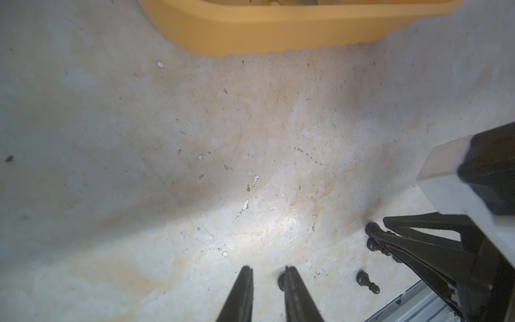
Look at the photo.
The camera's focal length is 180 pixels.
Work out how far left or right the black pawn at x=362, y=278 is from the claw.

11.6 centimetres right

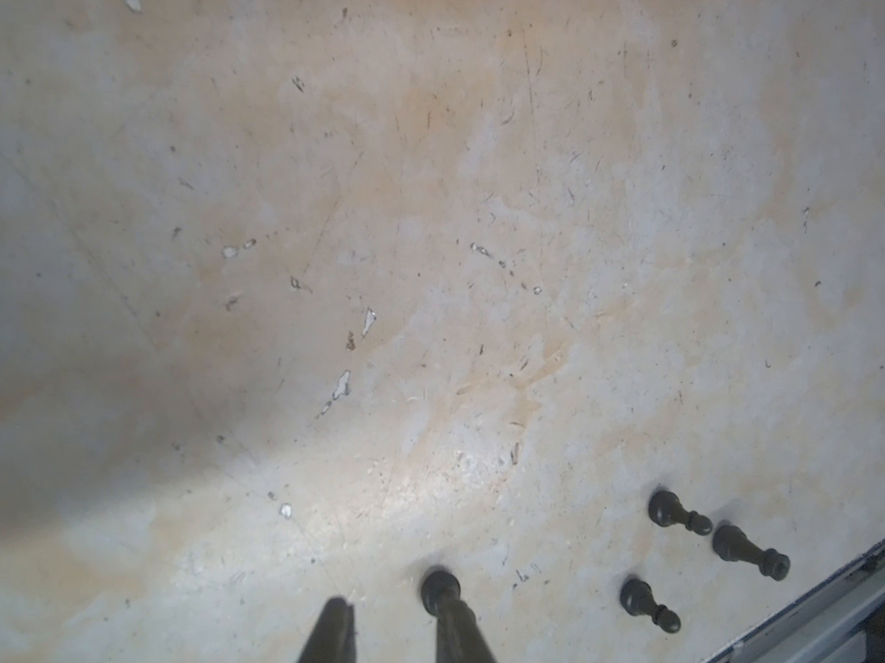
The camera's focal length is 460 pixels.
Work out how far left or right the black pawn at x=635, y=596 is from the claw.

11.6 centimetres right

